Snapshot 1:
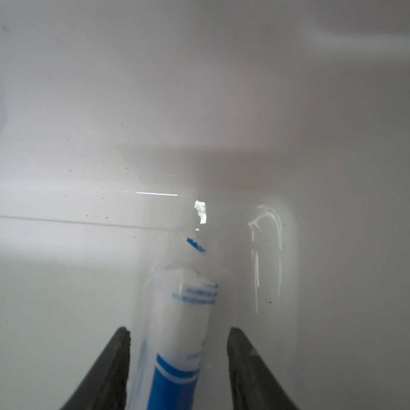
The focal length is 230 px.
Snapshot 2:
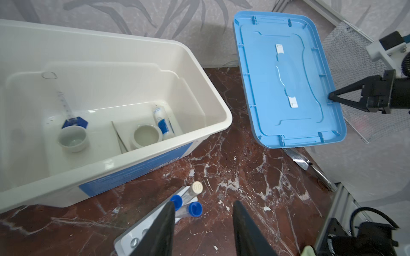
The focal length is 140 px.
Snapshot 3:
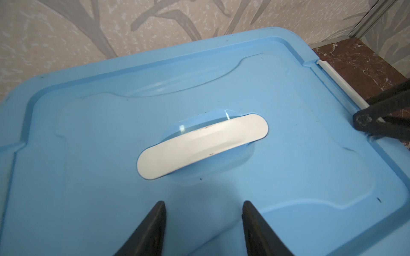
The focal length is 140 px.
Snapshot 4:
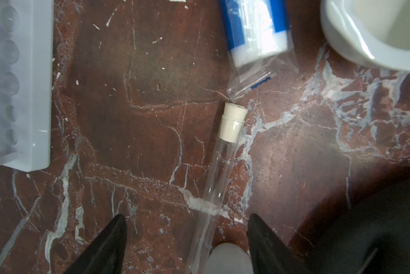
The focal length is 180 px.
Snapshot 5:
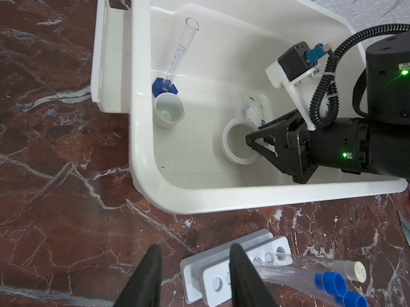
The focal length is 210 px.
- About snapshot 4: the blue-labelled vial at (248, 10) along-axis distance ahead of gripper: 4.1 cm
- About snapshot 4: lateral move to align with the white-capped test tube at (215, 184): right by 2.3 cm
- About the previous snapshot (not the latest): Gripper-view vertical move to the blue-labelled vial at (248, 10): up
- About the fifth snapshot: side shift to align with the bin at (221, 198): right by 1.7 cm
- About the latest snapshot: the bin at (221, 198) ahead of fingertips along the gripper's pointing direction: 4.1 cm
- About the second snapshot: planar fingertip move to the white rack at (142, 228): left by 10.2 cm, down by 16.0 cm
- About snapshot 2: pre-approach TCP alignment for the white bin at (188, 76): left by 3.5 cm, up by 3.2 cm
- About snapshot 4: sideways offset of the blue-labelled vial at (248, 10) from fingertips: right by 3.1 cm
